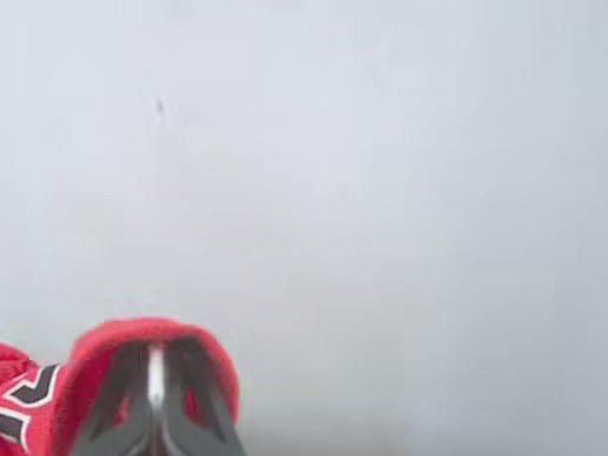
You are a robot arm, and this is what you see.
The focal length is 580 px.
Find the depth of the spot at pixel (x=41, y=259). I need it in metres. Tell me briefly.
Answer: 0.518m or so.
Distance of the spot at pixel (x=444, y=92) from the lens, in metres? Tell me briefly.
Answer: The spot at pixel (x=444, y=92) sits about 0.351m away.
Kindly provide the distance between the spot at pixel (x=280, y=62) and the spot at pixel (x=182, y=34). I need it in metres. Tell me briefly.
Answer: 0.068m or so.
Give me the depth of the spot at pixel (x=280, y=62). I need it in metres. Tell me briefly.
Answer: The depth is 0.368m.
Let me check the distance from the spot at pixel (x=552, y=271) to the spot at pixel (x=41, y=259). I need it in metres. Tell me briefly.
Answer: Roughly 0.420m in a straight line.
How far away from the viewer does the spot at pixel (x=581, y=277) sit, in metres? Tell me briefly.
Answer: Around 0.379m.
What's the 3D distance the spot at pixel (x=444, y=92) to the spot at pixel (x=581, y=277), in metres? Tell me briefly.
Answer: 0.139m
